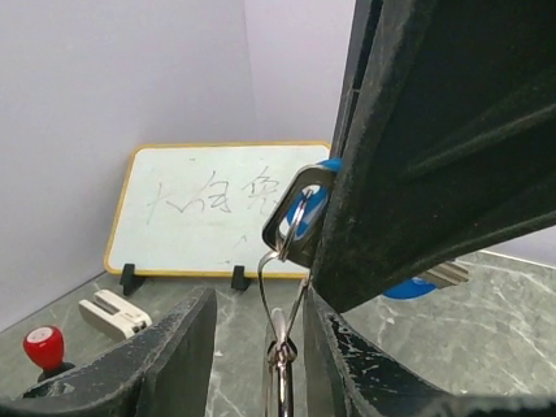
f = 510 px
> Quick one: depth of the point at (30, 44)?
around 60.5 cm
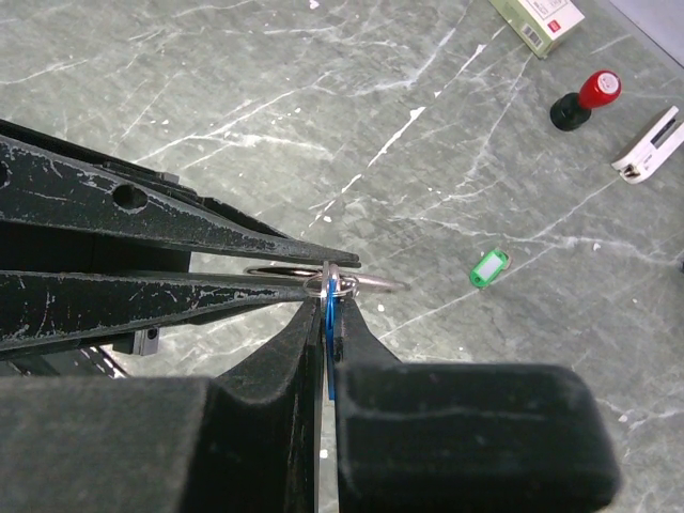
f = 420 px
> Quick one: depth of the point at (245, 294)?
around 14.4 cm
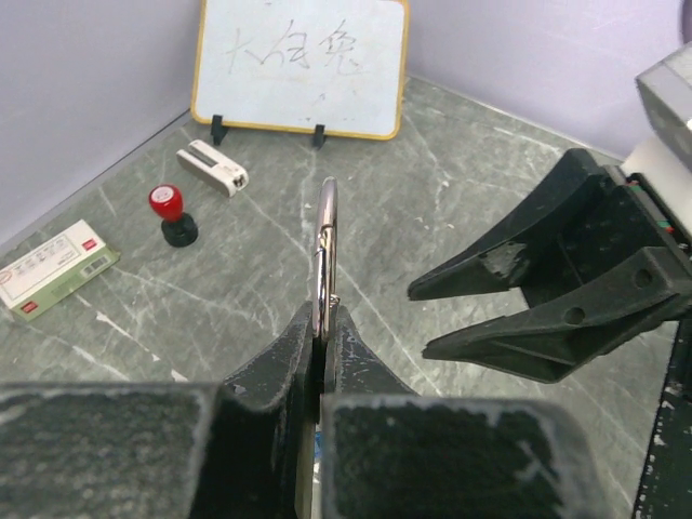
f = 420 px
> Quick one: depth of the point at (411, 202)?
around 56.8 cm
